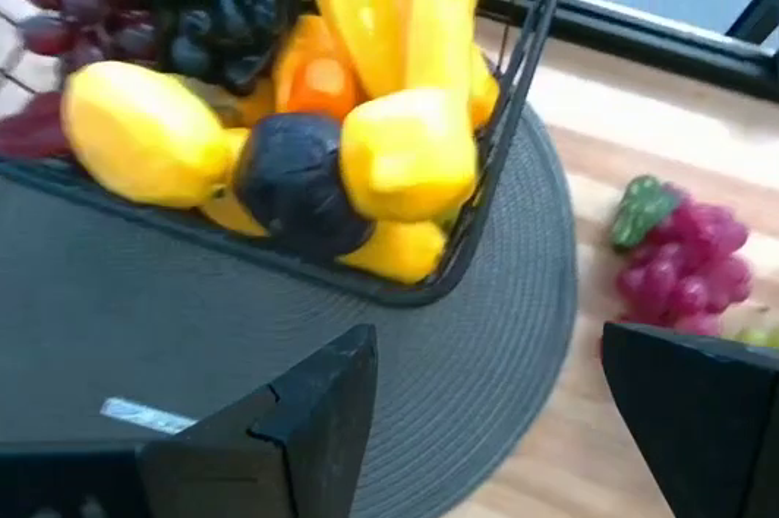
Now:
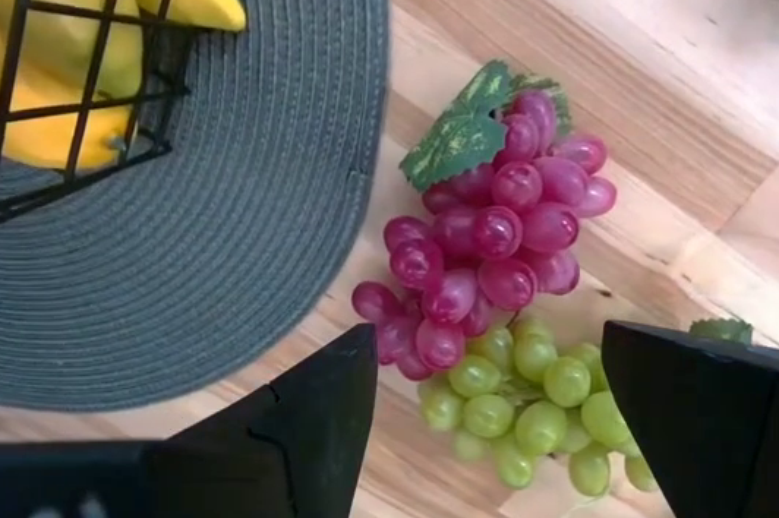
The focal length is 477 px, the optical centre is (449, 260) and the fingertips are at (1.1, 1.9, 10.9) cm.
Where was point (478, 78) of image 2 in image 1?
[632, 186]
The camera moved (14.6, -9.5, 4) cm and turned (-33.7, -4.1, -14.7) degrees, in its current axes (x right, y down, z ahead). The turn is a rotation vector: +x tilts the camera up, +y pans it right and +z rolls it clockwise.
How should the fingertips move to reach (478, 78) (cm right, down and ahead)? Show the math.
Match in image 1: (632, 186)
Lens distortion: small
Corrected for the turn = (632, 186) rotated by (33.7, 4.1, 14.7) degrees = (797, -100)
Shift in x = 797 - 478 = 319 px
Pixels from centre = 797 - 449 = 348 px
Depth = (focal length * move right - pixels from centre * move ahead) / shift = (477 * 14.6 - 348 * 4) / 319 = (6964.2 - 1392) / 319 = 5572.2 / 319 = 17.5 cm
Right of the camera = (x - centre x) * depth / focal length = (478 - 449) * 17.5 / 477 = 1.1 cm
Down from the camera = (y - centre y) * depth / focal length = (78 - 260) * 17.5 / 477 = -6.7 cm
From the fingertips = (right, down, depth) - fingertips = (1.1, -6.7, 17.5) - (1.1, 1.9, 10.9) = (0.0, -8.6, 6.6) cm
Between the fingers? no
